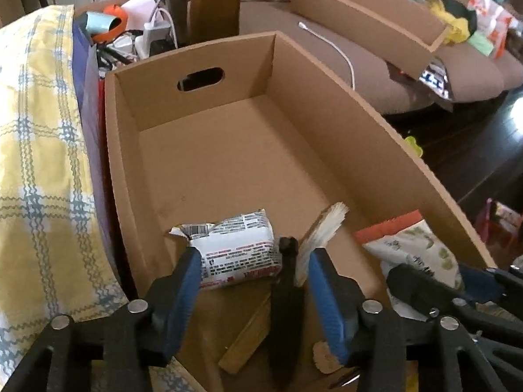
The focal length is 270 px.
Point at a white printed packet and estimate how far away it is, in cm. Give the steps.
Position in the image: (239, 249)
Endpoints: (220, 222), (233, 283)
Size in pixels = √((233 − 220)² + (283 − 222)²) = 62 px
True size ≈ 5.8 cm
Depth = focal length × true size ÷ size in pixels = 270 × 5.8 ÷ 62 = 25.3 cm
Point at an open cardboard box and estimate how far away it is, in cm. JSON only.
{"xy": [124, 166], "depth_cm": 20.0}
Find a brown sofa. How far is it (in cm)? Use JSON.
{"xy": [344, 47], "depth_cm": 50.6}
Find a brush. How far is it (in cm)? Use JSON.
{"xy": [248, 343], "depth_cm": 21.4}
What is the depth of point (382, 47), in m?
0.488
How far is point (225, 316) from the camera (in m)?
0.231
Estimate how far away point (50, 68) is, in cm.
13.2
